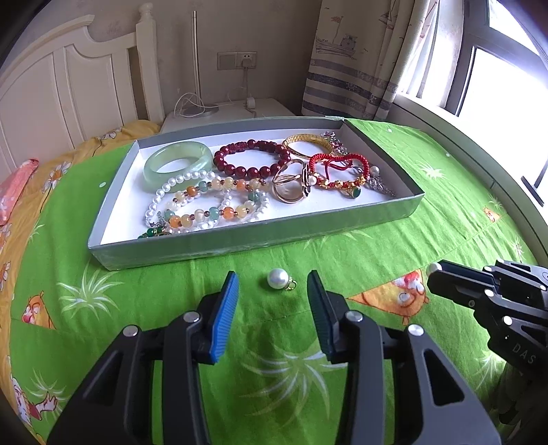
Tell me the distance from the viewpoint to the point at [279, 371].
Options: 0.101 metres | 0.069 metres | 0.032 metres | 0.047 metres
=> 0.101 metres
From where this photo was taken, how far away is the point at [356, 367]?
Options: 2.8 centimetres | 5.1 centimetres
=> 5.1 centimetres
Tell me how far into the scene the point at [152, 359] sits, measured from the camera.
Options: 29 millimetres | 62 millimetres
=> 62 millimetres
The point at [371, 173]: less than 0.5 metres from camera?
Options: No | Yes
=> Yes
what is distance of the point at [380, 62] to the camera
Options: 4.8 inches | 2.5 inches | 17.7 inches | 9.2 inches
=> 17.7 inches
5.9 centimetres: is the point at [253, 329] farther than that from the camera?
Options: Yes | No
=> Yes
